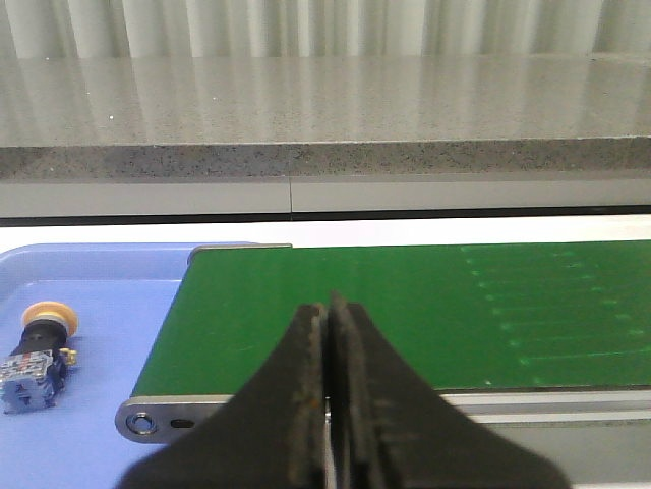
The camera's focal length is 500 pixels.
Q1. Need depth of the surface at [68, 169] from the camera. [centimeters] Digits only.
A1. 55.2

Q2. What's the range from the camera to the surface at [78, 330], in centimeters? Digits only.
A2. 40.9

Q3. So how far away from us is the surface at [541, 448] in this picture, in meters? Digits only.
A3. 0.279

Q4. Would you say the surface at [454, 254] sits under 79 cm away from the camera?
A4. yes

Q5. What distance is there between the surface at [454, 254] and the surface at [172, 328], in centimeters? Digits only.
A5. 20.7

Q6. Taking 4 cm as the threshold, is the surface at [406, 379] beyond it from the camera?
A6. yes

